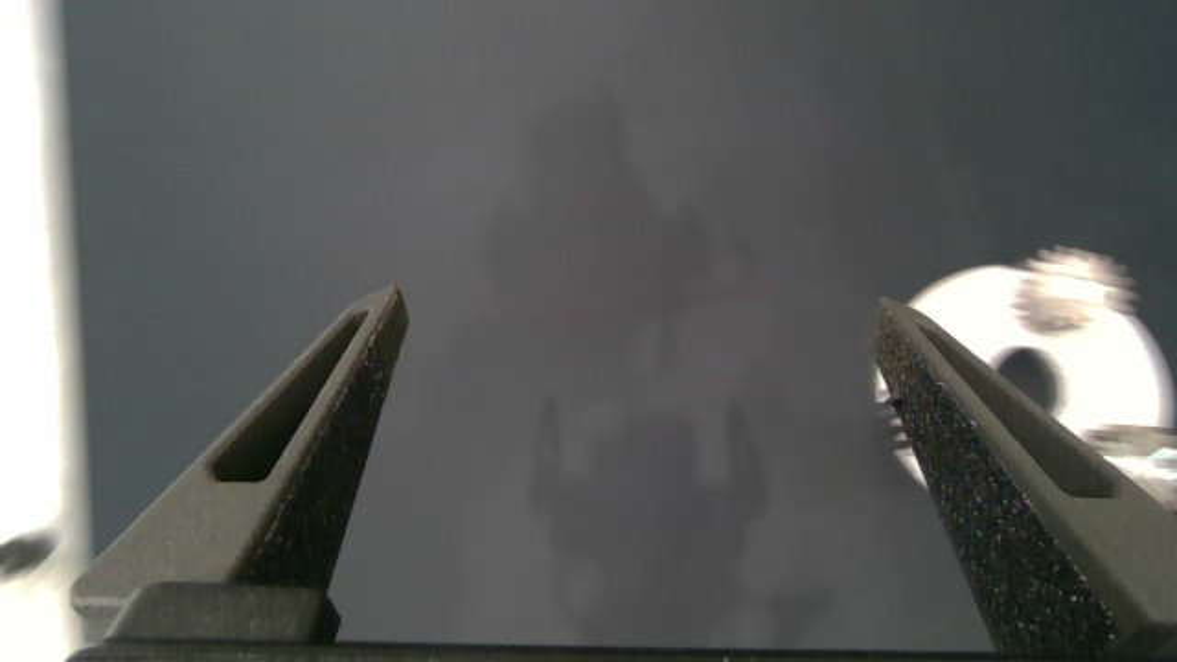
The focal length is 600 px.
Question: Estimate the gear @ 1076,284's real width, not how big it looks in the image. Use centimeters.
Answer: 6.7

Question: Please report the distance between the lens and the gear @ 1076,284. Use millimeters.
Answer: 337

